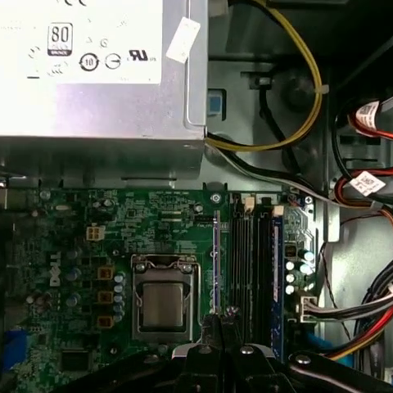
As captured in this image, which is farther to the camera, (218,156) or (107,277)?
(218,156)

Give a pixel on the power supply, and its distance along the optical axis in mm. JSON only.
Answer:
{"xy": [69, 98], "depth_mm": 112}

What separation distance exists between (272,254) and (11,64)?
0.638 ft

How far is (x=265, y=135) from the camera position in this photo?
0.266 metres

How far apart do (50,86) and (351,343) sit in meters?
0.217

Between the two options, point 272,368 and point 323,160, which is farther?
point 323,160

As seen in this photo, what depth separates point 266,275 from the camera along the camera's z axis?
0.802 ft

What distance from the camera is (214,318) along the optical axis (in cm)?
14.0

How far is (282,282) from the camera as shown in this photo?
221 millimetres

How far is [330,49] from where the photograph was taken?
0.789 feet

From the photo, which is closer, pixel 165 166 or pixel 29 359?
pixel 165 166

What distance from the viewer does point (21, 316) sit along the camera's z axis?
245 millimetres

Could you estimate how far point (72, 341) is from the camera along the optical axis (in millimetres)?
246

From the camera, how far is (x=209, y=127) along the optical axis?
267 mm

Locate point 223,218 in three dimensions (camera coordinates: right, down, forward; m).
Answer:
(0.021, 0.017, 0.252)

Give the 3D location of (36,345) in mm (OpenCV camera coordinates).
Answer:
(-122, 114, 246)

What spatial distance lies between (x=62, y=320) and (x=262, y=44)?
0.258 meters
